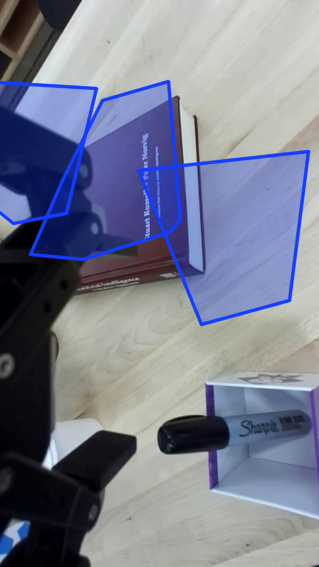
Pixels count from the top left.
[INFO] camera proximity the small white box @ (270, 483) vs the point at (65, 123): small white box @ (270, 483)
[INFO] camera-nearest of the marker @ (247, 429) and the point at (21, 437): point at (21, 437)
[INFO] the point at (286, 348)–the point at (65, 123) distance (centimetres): 49.6
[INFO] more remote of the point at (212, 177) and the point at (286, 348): point at (212, 177)
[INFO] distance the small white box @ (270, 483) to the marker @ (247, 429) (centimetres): 5.0
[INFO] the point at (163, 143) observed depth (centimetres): 37.0
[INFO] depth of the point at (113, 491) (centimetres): 40.3
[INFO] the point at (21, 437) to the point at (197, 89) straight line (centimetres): 42.6
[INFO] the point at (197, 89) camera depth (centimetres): 39.6
